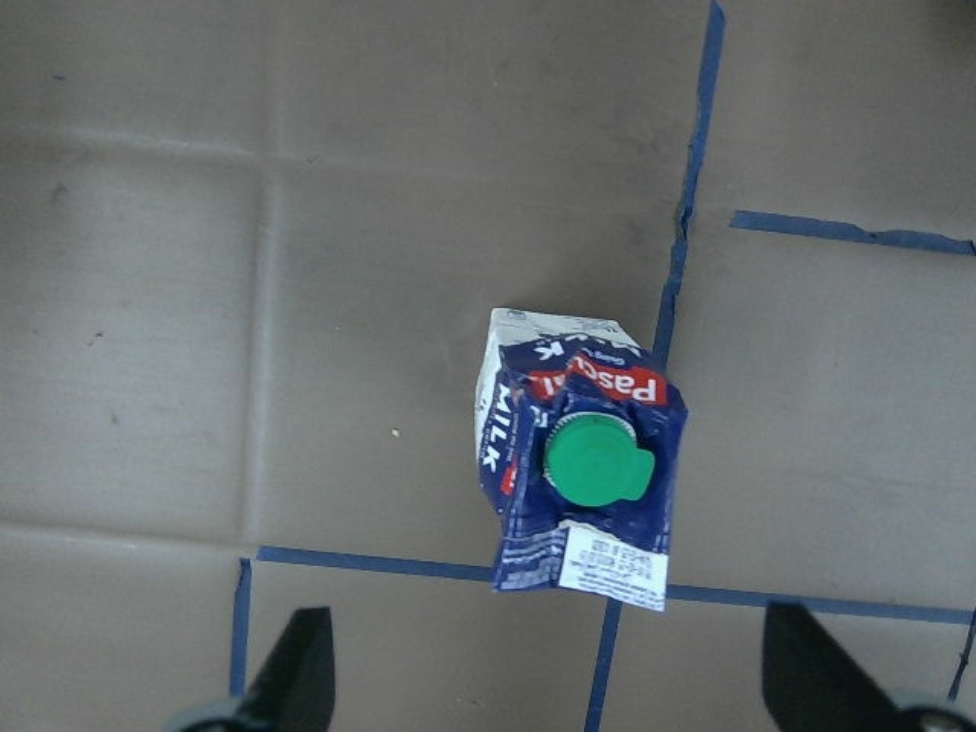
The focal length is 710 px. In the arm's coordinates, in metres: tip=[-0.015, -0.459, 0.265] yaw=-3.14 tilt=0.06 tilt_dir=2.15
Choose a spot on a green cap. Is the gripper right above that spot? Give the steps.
Green cap: at (598, 465)
Spot straight below the gripper: (521, 504)
Error right in the image ≈ 0.027 m
Error up in the image ≈ 0.013 m
Image right, in the arm's axes = (cos(yaw), sin(yaw)) = (cos(-3.14), sin(-3.14)) = (-1.000, -0.002)
Image up, in the arm's axes = (-sin(yaw), cos(yaw)) = (0.002, -1.000)
Move = error right × image right + error up × image up = 0.027 × (-1.000, -0.002) + 0.013 × (0.002, -1.000) = (-0.027, -0.013) m
Goal = tip + move = (-0.015, -0.459) + (-0.027, -0.013) = (-0.042, -0.472) m
Length of the move = √((-0.027)² + (-0.013)²) = 0.030 m
Lined up (within 0.02 m)? 0.030 ≥ 0.02, so no
